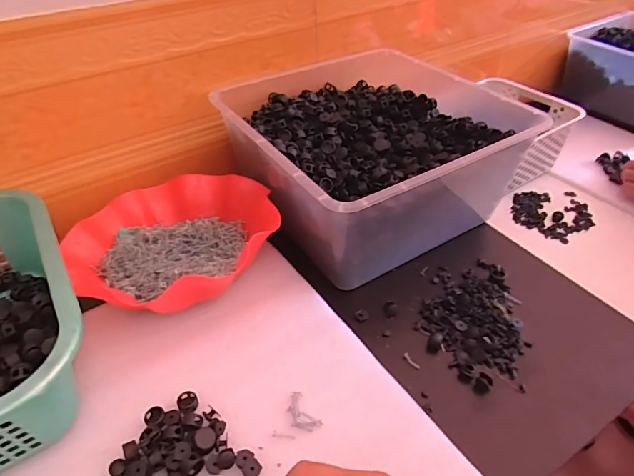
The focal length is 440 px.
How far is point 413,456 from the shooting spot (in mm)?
348

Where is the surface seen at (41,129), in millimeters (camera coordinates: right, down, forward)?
(-299, -117, 478)

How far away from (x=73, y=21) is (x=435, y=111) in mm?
452

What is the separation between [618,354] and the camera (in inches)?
16.60

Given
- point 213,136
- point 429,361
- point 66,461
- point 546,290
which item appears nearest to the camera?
point 66,461

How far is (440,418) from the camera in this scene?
0.376 m

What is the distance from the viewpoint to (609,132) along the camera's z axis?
94.4cm

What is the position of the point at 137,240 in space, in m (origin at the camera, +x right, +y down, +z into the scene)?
(-0.207, 0.003, 0.506)

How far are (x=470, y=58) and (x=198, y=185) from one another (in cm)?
68.2

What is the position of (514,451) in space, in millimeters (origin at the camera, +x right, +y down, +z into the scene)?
(156, 169, 347)

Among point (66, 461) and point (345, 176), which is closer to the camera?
point (66, 461)

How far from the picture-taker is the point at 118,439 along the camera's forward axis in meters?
0.356

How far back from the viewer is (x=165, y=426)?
1.178 feet

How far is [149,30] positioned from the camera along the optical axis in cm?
48.4

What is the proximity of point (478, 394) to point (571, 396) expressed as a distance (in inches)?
3.07

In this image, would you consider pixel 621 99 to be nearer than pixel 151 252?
No

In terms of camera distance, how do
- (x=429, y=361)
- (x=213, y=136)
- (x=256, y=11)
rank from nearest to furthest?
(x=429, y=361) < (x=256, y=11) < (x=213, y=136)

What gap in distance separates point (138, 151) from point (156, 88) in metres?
0.093

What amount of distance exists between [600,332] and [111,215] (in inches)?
21.85

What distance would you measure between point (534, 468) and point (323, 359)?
0.613ft

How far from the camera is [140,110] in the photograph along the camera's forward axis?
535mm

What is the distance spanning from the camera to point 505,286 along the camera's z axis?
1.593 ft

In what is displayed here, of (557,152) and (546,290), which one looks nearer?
(546,290)
